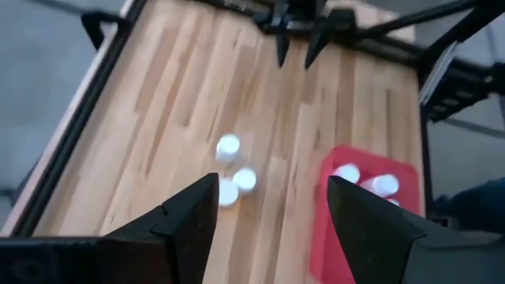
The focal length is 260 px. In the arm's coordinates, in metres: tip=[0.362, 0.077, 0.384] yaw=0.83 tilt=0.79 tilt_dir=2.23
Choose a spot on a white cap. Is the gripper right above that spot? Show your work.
White cap: pixel (229, 189)
Going straight down, the gripper lands at: (224, 242)
Error right in the image ≈ -0.001 m
Error up in the image ≈ 0.079 m
Image right, in the arm's axes = (cos(yaw), sin(yaw)) = (cos(0.83), sin(0.83)) = (0.675, 0.738)
Image up, in the arm's axes = (-sin(yaw), cos(yaw)) = (-0.738, 0.675)
Move = error right × image right + error up × image up = -0.001 × (0.675, 0.738) + 0.079 × (-0.738, 0.675) = (-0.059, 0.053) m
New position = tip + move = (0.362, 0.077) + (-0.059, 0.053) = (0.303, 0.130) m
Length of the move = √((-0.059)² + 0.053²) = 0.079 m
Lined up (within 0.02 m)? 0.079 ≥ 0.02, so no
